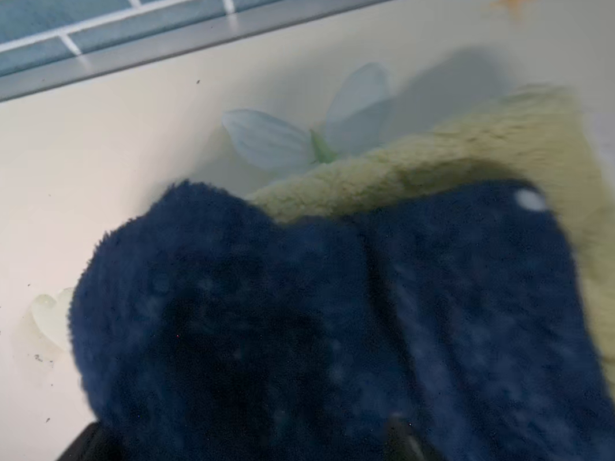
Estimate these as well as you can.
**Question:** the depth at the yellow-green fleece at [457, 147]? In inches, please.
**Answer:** 7.8

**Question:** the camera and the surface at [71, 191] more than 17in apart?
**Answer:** nope

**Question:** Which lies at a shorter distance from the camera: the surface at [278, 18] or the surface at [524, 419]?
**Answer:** surface at [524, 419]

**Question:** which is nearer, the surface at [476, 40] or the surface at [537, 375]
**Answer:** surface at [537, 375]

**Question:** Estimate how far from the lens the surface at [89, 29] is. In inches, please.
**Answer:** 10.0

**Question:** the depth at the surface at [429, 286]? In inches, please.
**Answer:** 6.6

